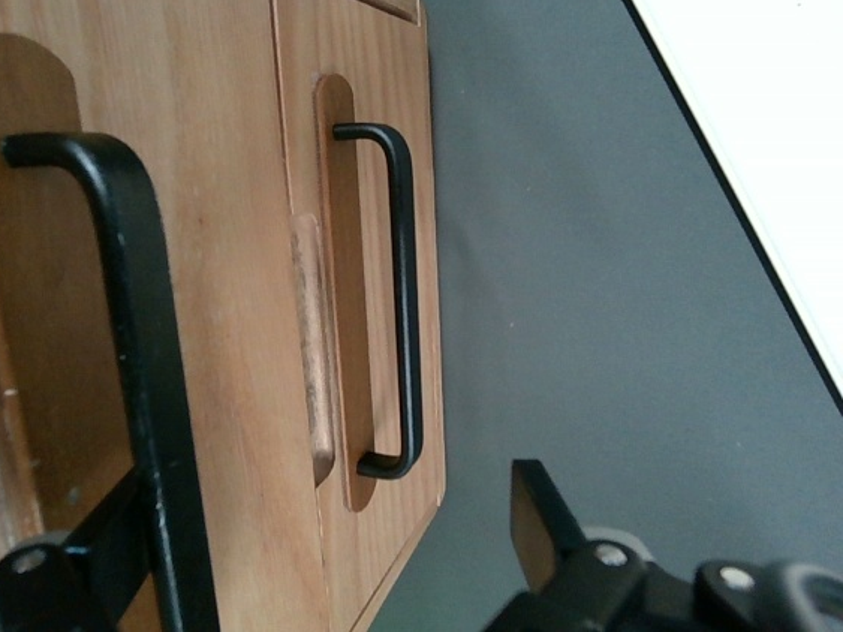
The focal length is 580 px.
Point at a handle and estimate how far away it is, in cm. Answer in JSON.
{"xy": [113, 178], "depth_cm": 11.9}
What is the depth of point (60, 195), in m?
0.14
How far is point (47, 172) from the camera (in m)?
0.14
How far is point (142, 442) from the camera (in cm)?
12.4
